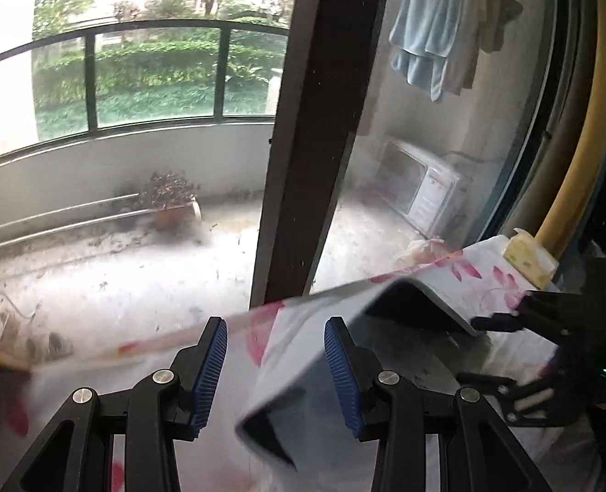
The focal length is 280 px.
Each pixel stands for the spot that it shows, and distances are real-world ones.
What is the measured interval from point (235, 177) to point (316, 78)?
1.591 meters

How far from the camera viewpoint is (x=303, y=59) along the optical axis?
0.645 ft

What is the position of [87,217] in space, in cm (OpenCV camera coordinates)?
(-118.2, -16.5, 123.0)

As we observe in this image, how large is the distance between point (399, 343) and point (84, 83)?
5.454 feet

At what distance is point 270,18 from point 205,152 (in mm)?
920

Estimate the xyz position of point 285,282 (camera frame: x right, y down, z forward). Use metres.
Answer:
(-0.022, 0.046, 0.357)

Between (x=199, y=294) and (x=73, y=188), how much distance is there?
3.120 ft

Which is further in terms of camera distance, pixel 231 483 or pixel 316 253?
pixel 316 253

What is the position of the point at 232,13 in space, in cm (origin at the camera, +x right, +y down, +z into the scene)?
(-35.0, -128.6, 112.8)

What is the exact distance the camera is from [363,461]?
161mm

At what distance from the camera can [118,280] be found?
106.4 centimetres

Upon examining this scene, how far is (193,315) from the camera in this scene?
1.057 metres

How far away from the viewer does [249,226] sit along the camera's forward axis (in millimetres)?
1588

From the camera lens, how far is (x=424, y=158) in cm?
180.0

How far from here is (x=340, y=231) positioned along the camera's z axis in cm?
178.1

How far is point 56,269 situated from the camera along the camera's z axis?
38.53 inches

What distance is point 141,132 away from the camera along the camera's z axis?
4.019ft

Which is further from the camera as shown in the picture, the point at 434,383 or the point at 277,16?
the point at 277,16

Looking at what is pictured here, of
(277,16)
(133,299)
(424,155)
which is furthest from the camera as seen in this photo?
(424,155)

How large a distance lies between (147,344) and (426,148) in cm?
205.4

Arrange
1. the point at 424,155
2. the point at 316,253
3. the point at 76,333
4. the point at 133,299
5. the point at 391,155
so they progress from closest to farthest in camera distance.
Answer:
the point at 316,253 → the point at 76,333 → the point at 133,299 → the point at 424,155 → the point at 391,155

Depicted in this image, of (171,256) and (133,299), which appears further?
(171,256)

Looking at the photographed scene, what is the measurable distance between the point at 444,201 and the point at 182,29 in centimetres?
188.4
